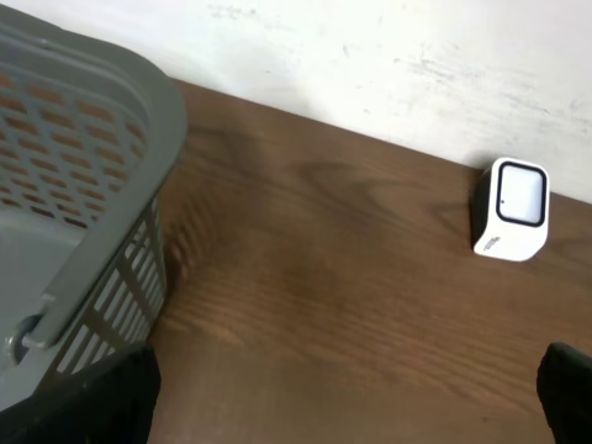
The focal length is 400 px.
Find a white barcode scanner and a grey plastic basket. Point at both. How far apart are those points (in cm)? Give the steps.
White barcode scanner: at (511, 191), depth ≈ 53.6 cm
Grey plastic basket: at (67, 122), depth ≈ 33.4 cm
Difference in the image plane ≈ 45.9 cm
Depth difference = 53.6 − 33.4 = 20.2 cm
Straight-line distance = √(difference in the image plane² + depth difference²) = √(45.9² + 20.2²) = 50.1 cm
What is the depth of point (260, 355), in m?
0.445
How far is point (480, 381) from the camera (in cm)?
48.1
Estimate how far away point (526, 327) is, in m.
0.529
